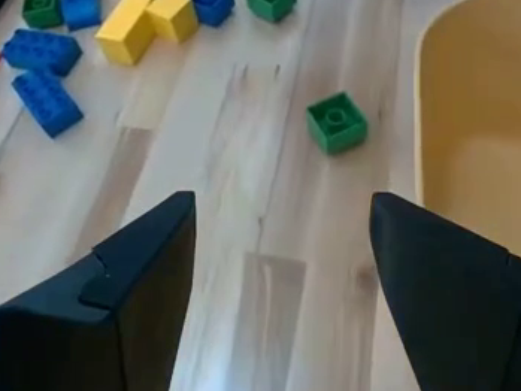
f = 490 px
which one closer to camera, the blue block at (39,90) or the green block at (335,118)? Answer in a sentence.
Comparing how far the blue block at (39,90) and the green block at (335,118) are from the camera, the nearer is the green block.
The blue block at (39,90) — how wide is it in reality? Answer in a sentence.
The span of the blue block at (39,90) from edge to edge is 3.1 cm.
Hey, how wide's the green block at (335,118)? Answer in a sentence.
The real-world width of the green block at (335,118) is close to 3.7 cm.
